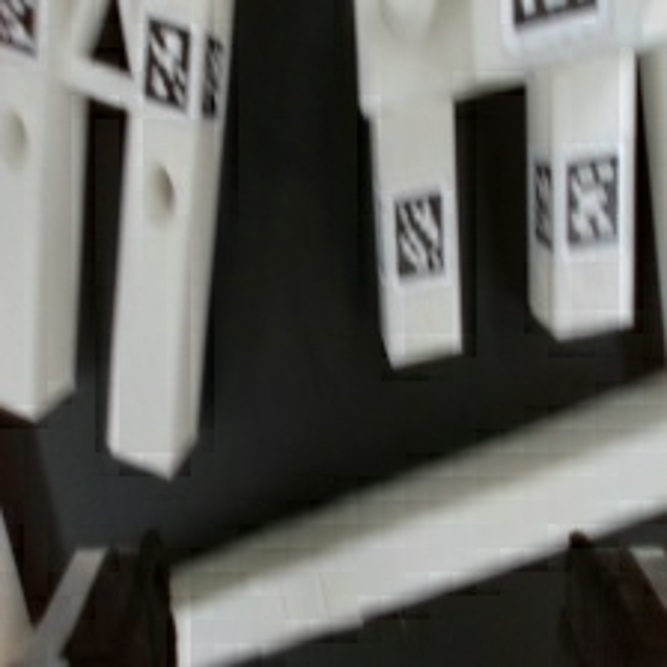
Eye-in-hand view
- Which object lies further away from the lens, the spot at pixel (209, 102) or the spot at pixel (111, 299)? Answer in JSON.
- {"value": "spot at pixel (111, 299)"}
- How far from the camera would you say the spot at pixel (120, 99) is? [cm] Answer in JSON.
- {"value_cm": 21}
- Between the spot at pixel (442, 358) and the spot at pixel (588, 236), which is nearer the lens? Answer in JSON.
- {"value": "spot at pixel (588, 236)"}
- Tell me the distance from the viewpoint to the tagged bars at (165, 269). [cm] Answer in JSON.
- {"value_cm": 21}
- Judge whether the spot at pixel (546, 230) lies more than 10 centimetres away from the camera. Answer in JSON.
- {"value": true}
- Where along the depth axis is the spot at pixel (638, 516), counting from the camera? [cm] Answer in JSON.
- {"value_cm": 23}
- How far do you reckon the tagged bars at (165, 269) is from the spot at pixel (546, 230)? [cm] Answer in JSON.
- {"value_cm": 17}
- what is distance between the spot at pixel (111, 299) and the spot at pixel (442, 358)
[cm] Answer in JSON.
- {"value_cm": 17}
